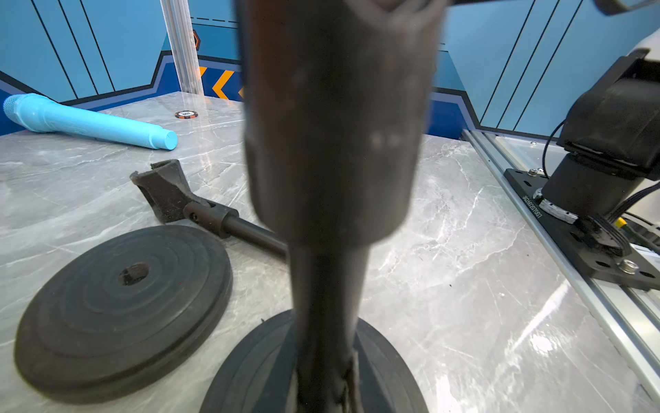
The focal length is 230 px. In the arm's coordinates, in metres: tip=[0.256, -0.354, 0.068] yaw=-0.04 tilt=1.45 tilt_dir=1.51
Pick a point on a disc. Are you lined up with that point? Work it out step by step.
Disc: pixel (129, 308)
Spot straight below the gripper: (313, 393)
Error right in the image ≈ -0.108 m
Error up in the image ≈ 0.028 m
Image right, in the arm's axes = (cos(yaw), sin(yaw)) = (cos(-0.04), sin(-0.04)) = (0.999, -0.040)
Image up, in the arm's axes = (-sin(yaw), cos(yaw)) = (0.040, 0.999)
Move = error right · image right + error up · image up = -0.108 · (0.999, -0.040) + 0.028 · (0.040, 0.999) = (-0.107, 0.032) m
Target = tip + move = (0.256, -0.354) + (-0.107, 0.032) = (0.149, -0.322) m
Length of the move = √((-0.107)² + 0.032²) = 0.112 m
Lined up (within 0.02 m)? 0.112 ≥ 0.02, so no
